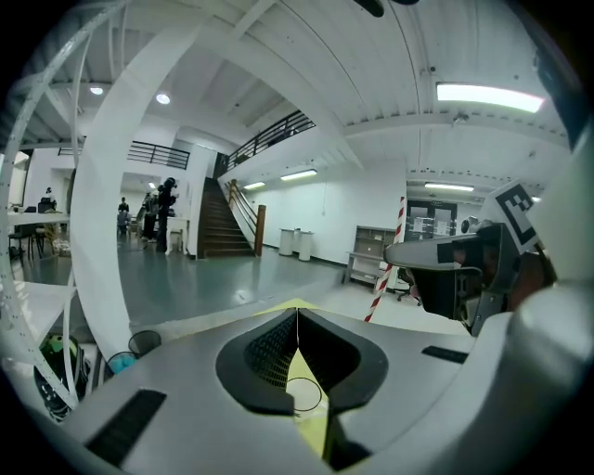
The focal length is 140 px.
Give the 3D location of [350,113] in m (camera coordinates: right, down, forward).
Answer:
(0.815, -1.888, 1.611)

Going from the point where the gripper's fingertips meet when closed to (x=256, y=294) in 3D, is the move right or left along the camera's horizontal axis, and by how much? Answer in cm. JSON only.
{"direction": "left", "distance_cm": 47.1}

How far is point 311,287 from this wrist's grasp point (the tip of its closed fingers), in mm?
2109

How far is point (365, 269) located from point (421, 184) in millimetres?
3002

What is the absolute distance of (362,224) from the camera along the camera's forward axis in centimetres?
297.3

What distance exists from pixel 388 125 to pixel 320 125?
3.298 feet

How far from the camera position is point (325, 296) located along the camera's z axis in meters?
2.309

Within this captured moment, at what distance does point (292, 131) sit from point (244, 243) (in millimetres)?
3226

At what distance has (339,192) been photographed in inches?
130.31

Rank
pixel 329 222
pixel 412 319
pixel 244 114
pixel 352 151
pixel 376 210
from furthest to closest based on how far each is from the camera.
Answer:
pixel 244 114, pixel 329 222, pixel 376 210, pixel 352 151, pixel 412 319

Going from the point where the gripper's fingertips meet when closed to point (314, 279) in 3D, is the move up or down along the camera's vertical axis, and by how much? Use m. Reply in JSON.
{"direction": "down", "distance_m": 0.634}

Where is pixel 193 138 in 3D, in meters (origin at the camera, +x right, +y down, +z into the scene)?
(-4.512, -4.411, 4.543)

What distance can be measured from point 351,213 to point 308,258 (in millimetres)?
1532

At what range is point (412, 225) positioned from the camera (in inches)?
161.59

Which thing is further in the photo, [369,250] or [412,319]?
[369,250]

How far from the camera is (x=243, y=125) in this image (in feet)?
17.943

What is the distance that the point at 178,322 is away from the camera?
79.9 centimetres

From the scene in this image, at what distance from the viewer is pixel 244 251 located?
3.335m

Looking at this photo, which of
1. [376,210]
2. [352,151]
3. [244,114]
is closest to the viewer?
[352,151]

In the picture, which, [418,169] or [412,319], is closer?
[412,319]

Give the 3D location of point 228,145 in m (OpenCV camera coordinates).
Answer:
(-3.342, -4.654, 5.797)

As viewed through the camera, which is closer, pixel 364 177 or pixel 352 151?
pixel 352 151

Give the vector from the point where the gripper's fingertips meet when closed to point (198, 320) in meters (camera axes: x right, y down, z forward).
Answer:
(-0.827, 0.633, 0.821)

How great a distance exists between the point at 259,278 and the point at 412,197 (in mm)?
5295

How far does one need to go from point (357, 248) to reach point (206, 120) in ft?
24.837

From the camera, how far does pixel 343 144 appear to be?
212.9 centimetres

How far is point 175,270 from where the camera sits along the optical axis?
5.627ft
